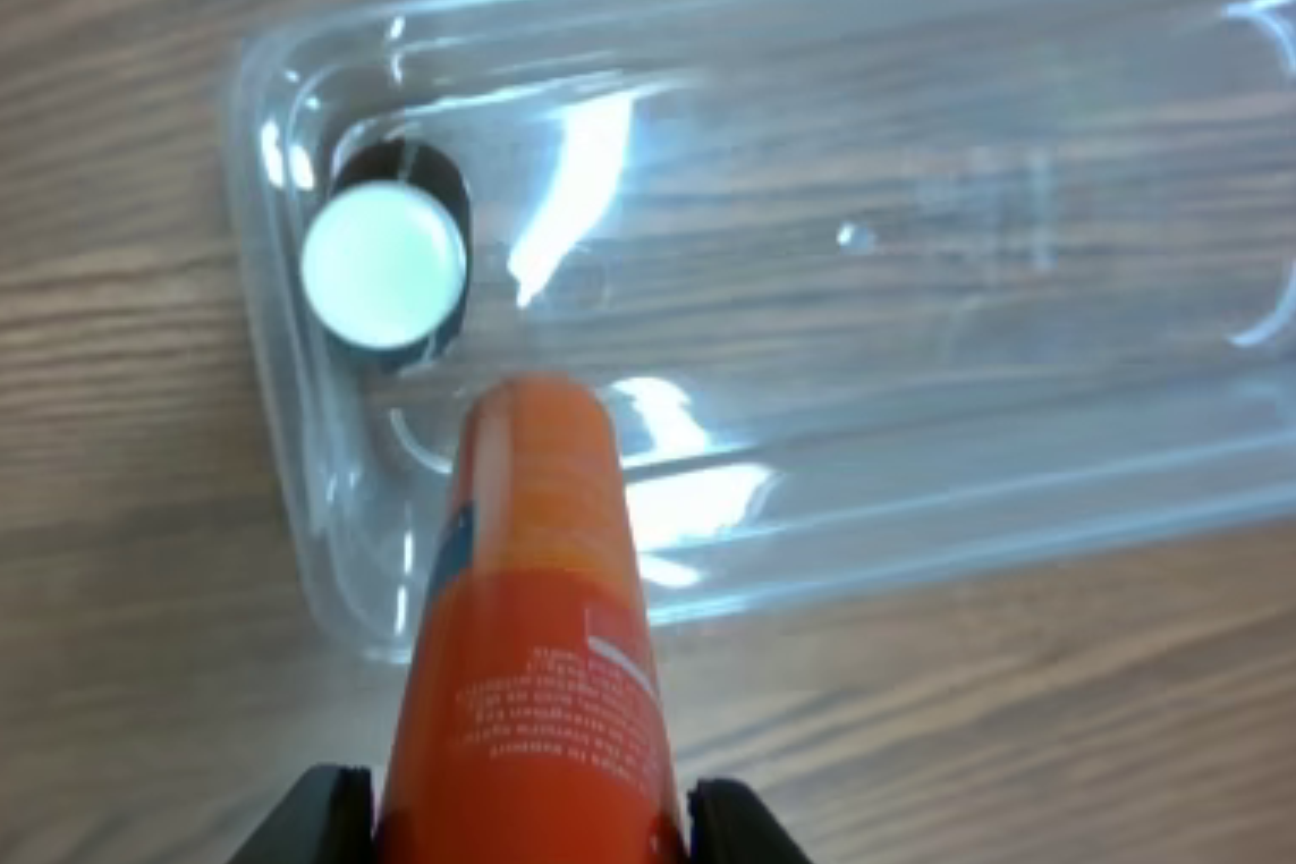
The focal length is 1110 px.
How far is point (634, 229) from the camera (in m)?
0.318
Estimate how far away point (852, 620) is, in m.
0.347
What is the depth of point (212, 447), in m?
0.317
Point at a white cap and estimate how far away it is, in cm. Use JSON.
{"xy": [382, 246], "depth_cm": 19.8}
